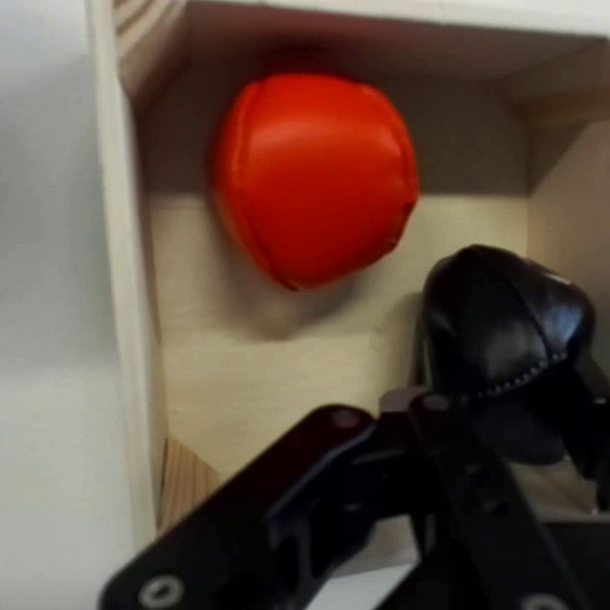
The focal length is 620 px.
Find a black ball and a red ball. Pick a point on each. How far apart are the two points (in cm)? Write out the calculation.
Black ball: pixel (501, 318), depth ≈ 15.5 cm
Red ball: pixel (316, 179), depth ≈ 14.7 cm
Difference across the image ≈ 5.6 cm
Depth difference = 15.5 - 14.7 = 0.8 cm
Total distance = √(difference across the image² + depth difference²) = √(5.6² + 0.8²) = 5.7 cm
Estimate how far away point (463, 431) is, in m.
0.12
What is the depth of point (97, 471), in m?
0.19
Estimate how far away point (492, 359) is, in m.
0.15
